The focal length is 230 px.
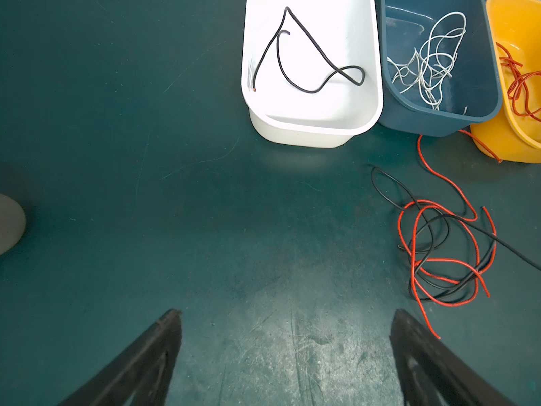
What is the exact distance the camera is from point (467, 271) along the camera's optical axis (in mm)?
290

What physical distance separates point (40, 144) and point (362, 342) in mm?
429

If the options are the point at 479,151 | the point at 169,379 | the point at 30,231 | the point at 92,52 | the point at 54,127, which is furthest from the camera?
the point at 479,151

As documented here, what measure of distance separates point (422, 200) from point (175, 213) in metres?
0.322

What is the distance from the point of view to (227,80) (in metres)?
0.312

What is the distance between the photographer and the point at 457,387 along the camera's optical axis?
6.0cm

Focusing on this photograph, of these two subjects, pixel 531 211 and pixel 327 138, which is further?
pixel 531 211

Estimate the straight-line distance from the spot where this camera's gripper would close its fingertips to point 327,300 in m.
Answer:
0.194

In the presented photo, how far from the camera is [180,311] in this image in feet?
0.829

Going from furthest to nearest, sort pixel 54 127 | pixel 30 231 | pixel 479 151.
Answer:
pixel 479 151 > pixel 54 127 > pixel 30 231

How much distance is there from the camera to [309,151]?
303mm

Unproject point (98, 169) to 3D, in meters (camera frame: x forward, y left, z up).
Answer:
(0.274, 0.197, 0.037)

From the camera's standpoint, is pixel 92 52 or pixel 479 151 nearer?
pixel 92 52

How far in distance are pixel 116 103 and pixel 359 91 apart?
1.020 ft

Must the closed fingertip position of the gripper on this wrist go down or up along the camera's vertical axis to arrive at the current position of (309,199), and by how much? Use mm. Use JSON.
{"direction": "up", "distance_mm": 53}

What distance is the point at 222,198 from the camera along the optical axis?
0.921 ft

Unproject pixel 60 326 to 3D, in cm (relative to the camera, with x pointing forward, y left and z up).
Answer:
(24.1, 20.7, -11.4)

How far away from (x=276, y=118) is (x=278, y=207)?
11.5 centimetres

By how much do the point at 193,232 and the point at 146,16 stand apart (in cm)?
29.2

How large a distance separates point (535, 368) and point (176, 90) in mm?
569

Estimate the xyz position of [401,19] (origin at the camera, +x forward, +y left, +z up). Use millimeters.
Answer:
(364, -225, 292)

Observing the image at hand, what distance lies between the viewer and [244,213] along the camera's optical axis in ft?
0.917

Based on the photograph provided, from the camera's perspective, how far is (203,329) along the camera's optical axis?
0.825 ft

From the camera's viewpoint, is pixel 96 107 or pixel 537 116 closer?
pixel 96 107

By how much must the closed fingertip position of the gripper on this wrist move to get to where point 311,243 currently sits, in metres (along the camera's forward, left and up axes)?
(0.184, -0.047, 0.002)

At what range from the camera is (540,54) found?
35.3cm

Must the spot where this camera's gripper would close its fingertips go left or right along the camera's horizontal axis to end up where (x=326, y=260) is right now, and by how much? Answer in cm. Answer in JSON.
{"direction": "right", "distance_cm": 6.4}
